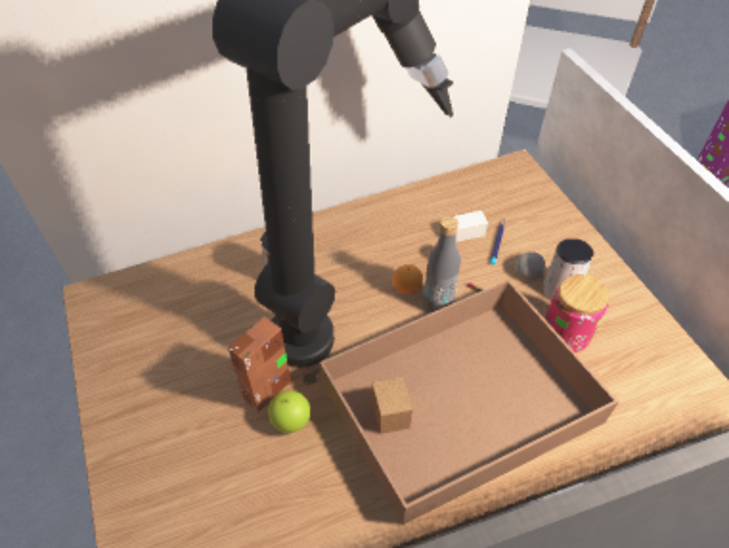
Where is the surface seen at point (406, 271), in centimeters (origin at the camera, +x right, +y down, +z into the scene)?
(8.2, -0.3, 127.8)

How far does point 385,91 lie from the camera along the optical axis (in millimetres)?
1465

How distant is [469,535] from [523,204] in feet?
3.47

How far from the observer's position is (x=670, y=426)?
1.12m

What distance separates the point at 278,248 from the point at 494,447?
502 millimetres

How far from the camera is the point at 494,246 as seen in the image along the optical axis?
138.4cm

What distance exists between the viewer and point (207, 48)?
1.23 m

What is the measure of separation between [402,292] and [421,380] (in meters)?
0.20

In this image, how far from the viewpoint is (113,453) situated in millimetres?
1075

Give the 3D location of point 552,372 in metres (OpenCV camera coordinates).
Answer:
(0.342, 0.184, 1.186)

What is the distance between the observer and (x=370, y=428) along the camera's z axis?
1.11 m

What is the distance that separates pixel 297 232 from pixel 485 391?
1.523 ft

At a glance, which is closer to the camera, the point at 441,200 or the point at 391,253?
the point at 391,253

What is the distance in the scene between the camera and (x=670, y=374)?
1.19 metres

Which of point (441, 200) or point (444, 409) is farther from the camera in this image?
point (441, 200)

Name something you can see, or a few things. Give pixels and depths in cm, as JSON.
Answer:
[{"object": "box", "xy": [261, 363], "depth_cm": 104.7}, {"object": "jar", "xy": [578, 309], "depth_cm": 112.2}, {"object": "bottle", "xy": [442, 269], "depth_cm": 116.8}]

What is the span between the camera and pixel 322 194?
1.61 metres
